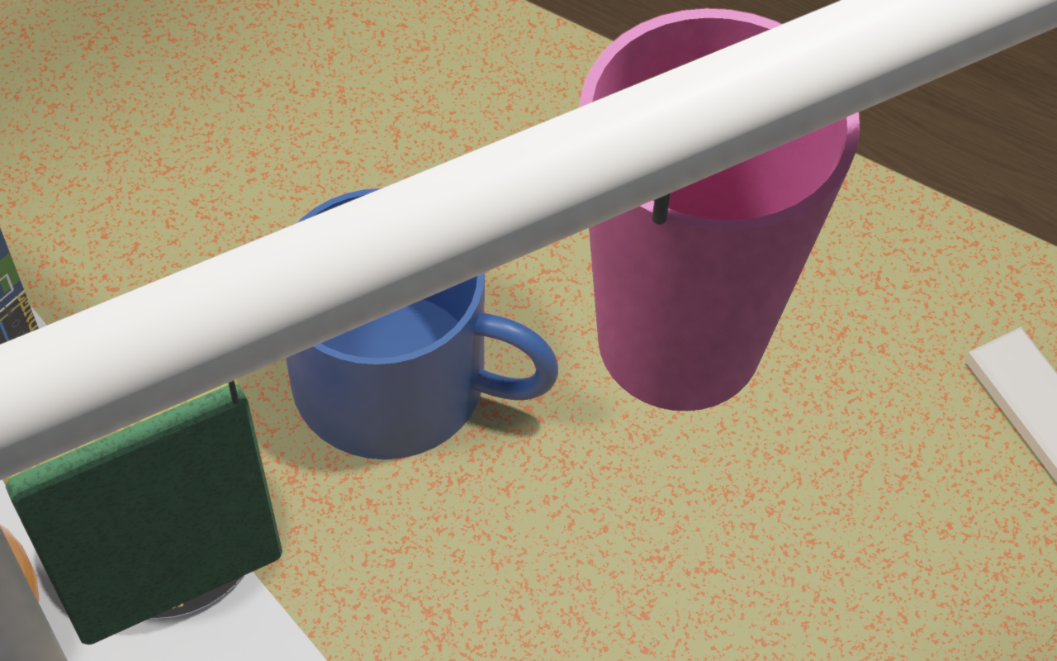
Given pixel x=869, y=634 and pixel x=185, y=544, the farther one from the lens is pixel x=869, y=634.
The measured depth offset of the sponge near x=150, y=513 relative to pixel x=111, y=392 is 7 centimeters.
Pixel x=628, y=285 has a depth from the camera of 49 centimeters.
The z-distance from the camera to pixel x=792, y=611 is 80 centimeters.
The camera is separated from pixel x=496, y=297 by 88 centimeters.
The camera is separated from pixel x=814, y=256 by 90 centimeters.
